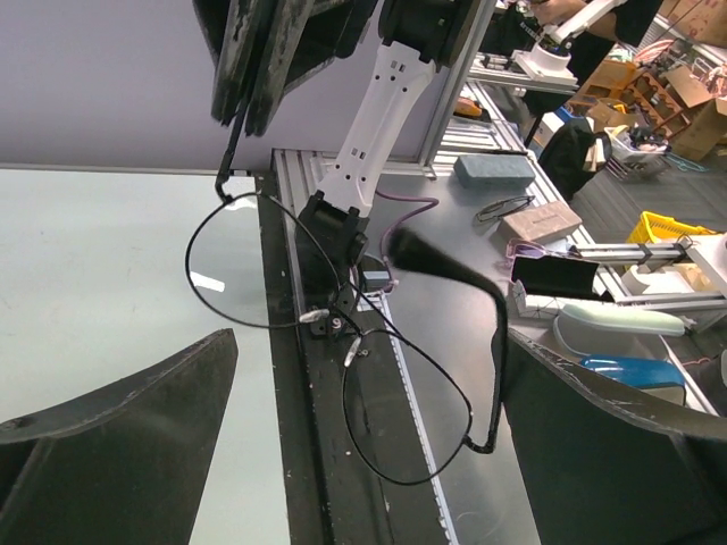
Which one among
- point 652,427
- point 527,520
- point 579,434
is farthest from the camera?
point 527,520

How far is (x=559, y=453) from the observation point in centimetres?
9.8

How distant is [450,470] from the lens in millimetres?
508

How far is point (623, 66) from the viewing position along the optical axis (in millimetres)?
2951

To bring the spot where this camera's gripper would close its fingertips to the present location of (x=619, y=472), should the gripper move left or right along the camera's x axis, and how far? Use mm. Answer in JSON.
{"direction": "right", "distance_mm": 45}

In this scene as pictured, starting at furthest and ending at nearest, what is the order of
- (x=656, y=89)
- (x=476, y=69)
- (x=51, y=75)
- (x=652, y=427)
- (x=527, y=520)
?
(x=656, y=89), (x=476, y=69), (x=51, y=75), (x=527, y=520), (x=652, y=427)

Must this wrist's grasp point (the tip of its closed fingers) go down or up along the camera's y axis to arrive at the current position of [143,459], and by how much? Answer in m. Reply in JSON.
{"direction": "down", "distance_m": 0.019}

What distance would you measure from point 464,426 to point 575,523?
1.579ft

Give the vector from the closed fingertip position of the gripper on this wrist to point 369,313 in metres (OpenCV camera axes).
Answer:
(0.005, 0.036, 0.476)

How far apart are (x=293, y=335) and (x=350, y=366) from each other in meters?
0.087

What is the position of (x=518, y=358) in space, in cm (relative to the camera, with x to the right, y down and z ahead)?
(4.2, 2.3, 12.4)

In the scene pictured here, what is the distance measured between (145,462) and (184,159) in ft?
2.603

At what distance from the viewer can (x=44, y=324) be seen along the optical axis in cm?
51.6

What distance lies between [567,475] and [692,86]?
3.552 metres

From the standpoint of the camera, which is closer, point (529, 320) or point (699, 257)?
point (529, 320)

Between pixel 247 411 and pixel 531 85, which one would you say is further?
pixel 531 85

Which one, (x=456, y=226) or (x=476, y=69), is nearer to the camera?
(x=456, y=226)

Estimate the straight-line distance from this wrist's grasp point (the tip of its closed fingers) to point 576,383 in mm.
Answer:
72

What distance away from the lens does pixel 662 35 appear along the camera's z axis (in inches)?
123.14

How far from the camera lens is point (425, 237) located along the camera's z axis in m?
0.754

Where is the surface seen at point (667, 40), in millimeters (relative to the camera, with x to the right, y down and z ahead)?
(2063, -1621, 3024)

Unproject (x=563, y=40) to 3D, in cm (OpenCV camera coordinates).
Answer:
(54.4, -65.2, 121.6)

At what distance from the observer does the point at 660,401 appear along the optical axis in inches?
3.37

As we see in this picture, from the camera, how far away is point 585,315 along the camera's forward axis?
0.628 metres

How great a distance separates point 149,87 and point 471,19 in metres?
0.493

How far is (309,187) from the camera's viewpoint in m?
0.772

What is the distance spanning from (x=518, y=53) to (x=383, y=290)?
1031 millimetres
